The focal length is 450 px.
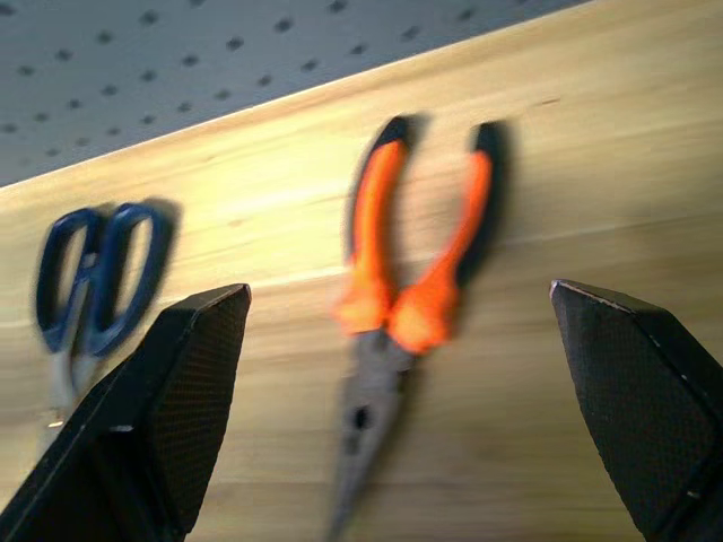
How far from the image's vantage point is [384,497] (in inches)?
5.98

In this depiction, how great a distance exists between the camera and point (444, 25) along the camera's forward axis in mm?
204

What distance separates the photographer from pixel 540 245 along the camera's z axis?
0.527 ft

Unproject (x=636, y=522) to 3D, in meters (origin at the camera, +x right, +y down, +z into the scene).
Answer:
(0.047, 0.042, 0.072)

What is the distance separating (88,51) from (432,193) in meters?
0.175

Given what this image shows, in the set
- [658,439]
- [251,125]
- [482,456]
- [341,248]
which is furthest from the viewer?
[251,125]

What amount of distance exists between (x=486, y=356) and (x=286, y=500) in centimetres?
9.1

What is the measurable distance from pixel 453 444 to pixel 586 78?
0.488ft

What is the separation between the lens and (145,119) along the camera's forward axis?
0.823ft

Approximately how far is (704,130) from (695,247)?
0.044 metres

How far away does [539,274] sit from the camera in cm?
15.8

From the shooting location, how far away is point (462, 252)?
161 millimetres

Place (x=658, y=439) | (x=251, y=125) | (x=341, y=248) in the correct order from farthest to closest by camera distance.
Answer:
(x=251, y=125), (x=341, y=248), (x=658, y=439)

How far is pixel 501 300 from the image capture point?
6.27 inches

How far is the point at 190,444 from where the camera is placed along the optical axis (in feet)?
0.230

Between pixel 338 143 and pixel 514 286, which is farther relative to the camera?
pixel 338 143

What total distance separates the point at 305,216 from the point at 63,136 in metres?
0.171

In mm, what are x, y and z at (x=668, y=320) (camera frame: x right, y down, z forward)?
(52, 9, 73)

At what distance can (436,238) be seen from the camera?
0.176 m

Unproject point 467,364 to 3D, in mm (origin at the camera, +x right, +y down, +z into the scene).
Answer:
(40, 34, 157)

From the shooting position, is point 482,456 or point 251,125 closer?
point 482,456

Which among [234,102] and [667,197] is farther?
[234,102]

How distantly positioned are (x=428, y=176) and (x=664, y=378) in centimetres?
13.3
